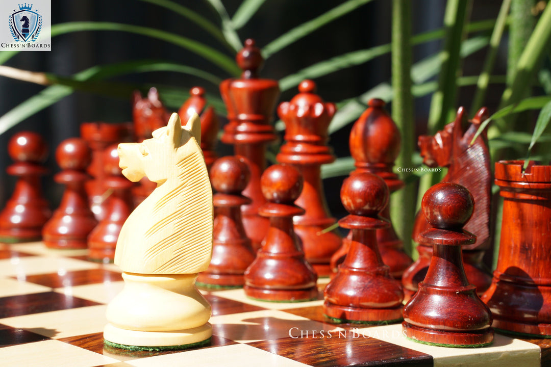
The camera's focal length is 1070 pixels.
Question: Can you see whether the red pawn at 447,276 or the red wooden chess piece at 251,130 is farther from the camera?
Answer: the red wooden chess piece

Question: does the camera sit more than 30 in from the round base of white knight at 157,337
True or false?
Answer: False

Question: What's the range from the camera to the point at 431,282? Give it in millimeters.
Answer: 336 mm, roughly.

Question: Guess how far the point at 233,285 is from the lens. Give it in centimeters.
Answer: The point at 233,285 sits about 41.1 cm away.

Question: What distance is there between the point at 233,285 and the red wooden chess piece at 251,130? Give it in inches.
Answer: 2.8 in

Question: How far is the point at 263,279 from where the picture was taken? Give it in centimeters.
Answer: It's 38.6 cm away.

